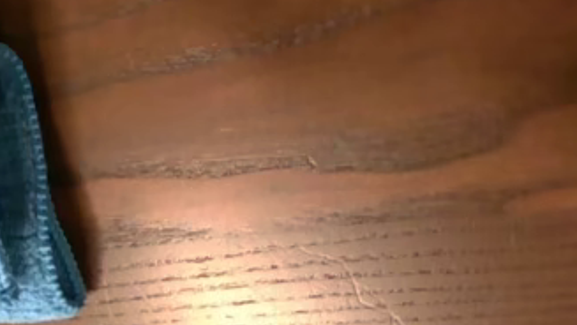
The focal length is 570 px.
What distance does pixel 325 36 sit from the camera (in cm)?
13.8

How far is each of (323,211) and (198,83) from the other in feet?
0.151

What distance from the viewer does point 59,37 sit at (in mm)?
150

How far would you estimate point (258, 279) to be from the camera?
0.160 metres

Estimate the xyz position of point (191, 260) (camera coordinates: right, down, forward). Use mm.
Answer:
(-28, 28, 162)

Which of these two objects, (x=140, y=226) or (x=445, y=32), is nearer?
(x=445, y=32)

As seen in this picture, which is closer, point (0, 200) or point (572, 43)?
point (572, 43)

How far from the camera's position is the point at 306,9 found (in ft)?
0.450

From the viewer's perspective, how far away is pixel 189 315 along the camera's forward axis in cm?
16.8

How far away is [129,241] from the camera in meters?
0.165

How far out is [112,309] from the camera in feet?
0.568

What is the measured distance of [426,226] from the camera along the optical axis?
14.7 centimetres

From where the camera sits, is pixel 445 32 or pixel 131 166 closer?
pixel 445 32

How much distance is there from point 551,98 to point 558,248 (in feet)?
0.118

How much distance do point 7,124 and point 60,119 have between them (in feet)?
0.047

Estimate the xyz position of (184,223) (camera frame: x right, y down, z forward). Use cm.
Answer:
(-3.0, 1.7, 15.9)

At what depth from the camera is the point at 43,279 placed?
153mm

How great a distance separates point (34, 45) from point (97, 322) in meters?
0.088

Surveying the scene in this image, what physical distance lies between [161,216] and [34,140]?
0.041 m

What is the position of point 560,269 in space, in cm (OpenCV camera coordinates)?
(6.4, 2.6, 14.4)
